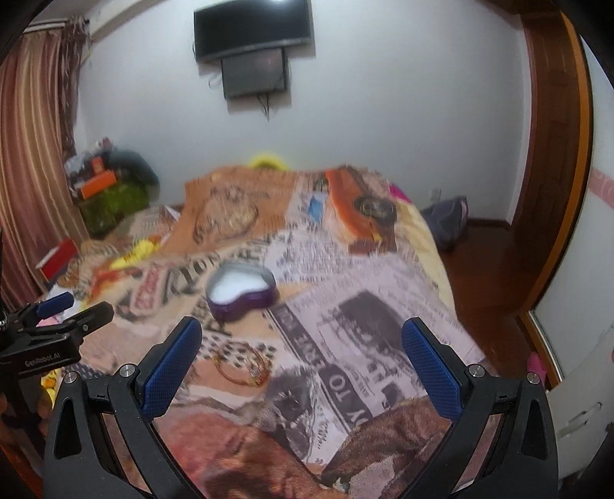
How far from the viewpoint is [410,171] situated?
1424 mm

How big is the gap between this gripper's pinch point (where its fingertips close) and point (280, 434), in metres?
0.117

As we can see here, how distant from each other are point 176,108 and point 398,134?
1.502 meters

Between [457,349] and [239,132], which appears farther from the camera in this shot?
[239,132]

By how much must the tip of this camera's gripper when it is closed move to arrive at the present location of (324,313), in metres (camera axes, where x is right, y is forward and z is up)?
(0.032, 0.171, -0.042)

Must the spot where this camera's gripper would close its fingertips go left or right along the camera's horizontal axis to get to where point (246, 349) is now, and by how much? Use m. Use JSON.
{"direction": "left", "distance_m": 0.064}

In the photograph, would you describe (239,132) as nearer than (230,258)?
No

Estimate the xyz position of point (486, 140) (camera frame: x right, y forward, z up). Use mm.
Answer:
(1357, 1172, 823)

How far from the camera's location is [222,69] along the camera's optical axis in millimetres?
1051

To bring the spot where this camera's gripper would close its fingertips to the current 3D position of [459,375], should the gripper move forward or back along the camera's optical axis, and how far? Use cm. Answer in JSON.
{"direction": "back", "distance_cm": 6.6}

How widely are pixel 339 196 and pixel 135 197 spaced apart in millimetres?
1549

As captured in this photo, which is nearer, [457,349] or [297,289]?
[457,349]

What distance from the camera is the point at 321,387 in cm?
19.7

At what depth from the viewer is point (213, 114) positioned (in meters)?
1.286

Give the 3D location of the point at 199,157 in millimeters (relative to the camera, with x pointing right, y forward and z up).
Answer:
(-699, 1464, 673)

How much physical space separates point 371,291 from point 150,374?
1.003ft

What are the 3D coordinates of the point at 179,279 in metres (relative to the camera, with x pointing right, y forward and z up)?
(-0.225, 0.402, -0.049)

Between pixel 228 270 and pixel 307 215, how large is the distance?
0.358 metres

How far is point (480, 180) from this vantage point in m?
1.366

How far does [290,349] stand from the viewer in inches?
10.06

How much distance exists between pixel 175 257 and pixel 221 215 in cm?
19.1

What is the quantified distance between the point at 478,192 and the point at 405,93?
0.961 meters

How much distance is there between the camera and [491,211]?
149.9cm

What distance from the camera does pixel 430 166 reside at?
1.380 m

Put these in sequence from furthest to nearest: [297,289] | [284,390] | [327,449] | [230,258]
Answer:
[230,258], [297,289], [284,390], [327,449]

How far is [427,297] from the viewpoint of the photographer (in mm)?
297

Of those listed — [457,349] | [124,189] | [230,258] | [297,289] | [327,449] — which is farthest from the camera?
[124,189]
